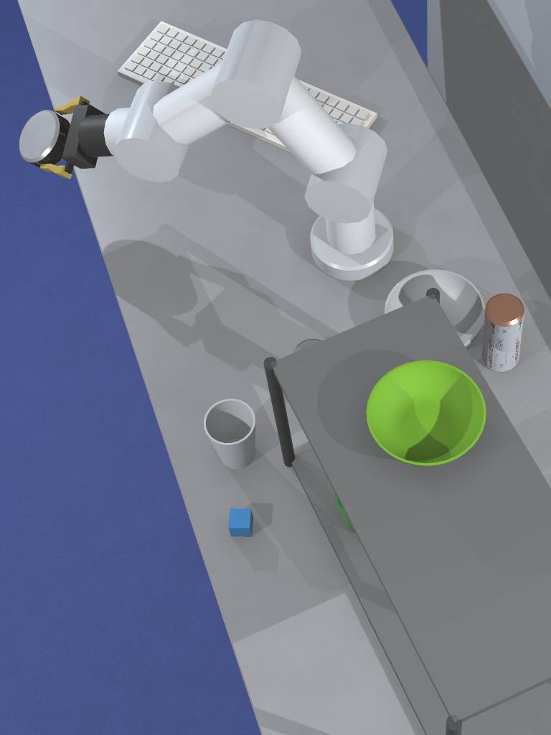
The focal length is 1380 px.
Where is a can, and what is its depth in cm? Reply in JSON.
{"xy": [44, 138], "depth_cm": 206.6}
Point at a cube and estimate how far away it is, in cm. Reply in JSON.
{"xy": [240, 522], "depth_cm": 187.4}
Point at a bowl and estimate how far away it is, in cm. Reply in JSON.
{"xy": [426, 413], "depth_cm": 164.6}
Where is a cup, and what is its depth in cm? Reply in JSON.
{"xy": [232, 428], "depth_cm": 194.7}
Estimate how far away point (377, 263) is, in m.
2.066
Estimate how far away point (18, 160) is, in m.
3.349
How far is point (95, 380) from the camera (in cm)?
301.5
